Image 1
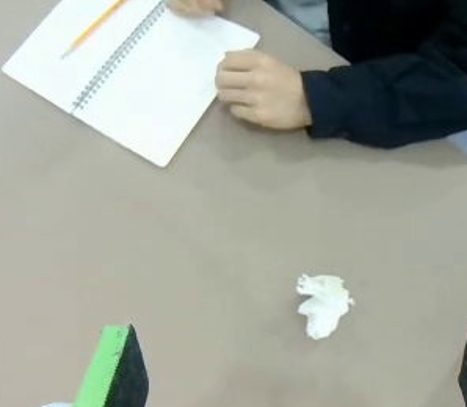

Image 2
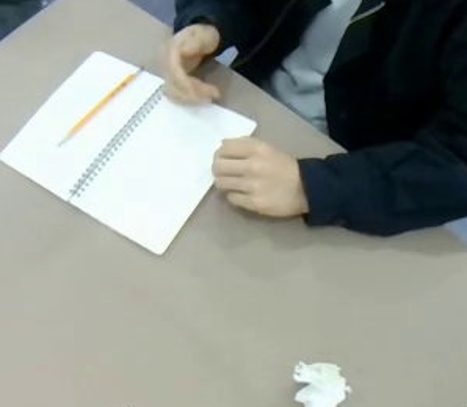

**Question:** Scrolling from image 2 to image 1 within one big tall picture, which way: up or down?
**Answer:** down

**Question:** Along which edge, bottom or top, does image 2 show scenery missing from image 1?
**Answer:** top

